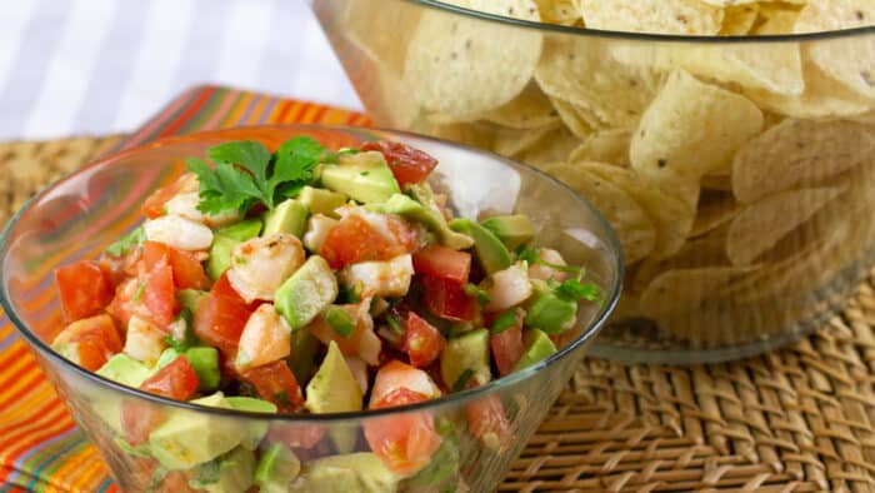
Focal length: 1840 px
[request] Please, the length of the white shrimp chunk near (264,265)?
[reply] 0.9 in
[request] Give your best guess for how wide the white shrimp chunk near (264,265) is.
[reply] 0.6 in
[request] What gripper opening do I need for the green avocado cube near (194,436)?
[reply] 0.6 in
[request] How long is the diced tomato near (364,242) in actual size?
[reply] 1.1 in
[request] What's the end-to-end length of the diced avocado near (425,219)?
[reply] 1.1 in
